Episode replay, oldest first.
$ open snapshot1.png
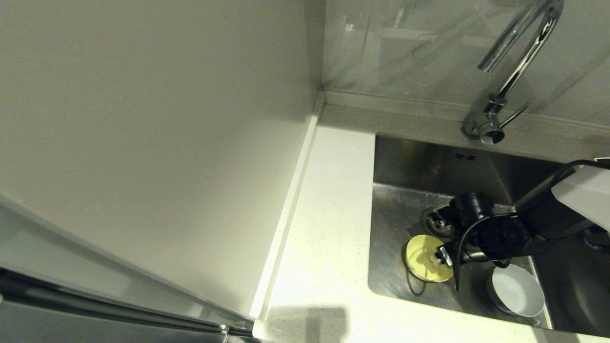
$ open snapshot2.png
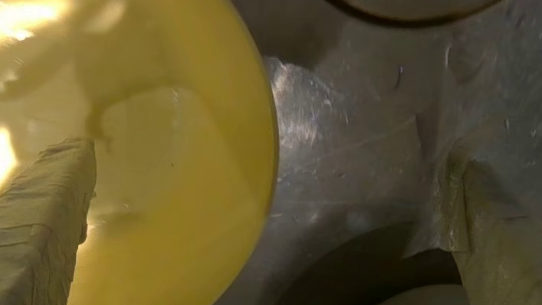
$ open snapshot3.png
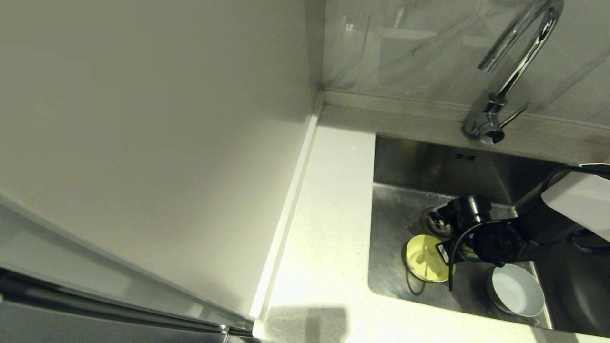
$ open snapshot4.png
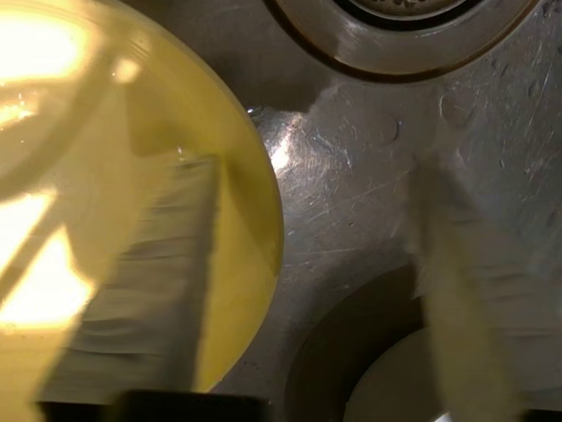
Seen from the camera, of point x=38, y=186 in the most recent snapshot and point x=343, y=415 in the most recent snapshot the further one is point x=343, y=415 in the most recent snapshot.
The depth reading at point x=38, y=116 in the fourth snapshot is 13.1 cm.
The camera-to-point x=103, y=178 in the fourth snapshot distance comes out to 14.3 cm.
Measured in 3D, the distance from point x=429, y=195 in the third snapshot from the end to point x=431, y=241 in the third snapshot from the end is 2.7 cm.
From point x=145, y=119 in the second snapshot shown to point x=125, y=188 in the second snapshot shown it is 2.6 cm.
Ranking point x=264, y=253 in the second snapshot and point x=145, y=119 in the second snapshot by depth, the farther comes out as point x=264, y=253 in the second snapshot.
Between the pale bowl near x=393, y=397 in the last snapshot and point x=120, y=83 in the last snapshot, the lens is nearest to point x=120, y=83 in the last snapshot.
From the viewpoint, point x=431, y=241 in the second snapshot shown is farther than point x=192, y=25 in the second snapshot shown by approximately 8.5 cm.
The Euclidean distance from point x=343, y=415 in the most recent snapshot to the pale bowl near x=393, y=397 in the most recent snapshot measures 3.4 cm.
